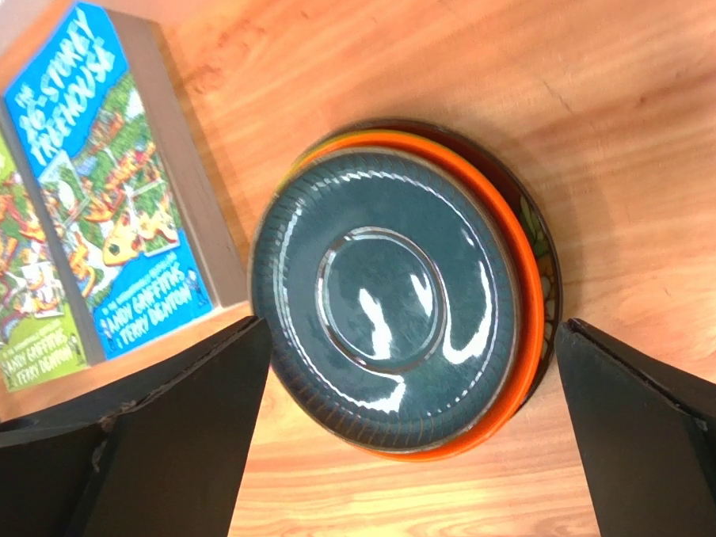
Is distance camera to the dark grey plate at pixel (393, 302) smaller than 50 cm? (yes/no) yes
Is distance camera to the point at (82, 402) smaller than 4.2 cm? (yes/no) no
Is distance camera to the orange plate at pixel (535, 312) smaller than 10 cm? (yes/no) no
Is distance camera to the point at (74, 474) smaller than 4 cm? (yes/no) no
